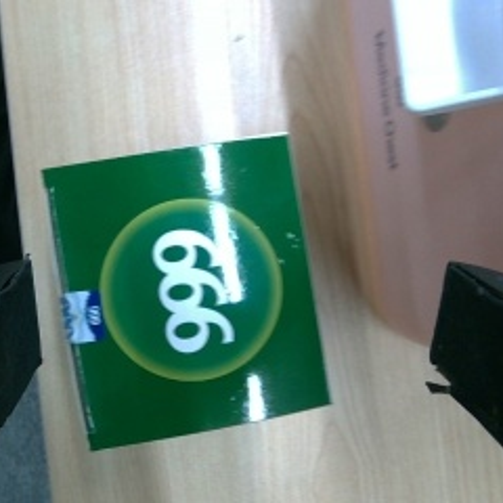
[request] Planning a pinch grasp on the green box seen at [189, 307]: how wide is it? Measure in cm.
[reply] Around 7.4 centimetres.
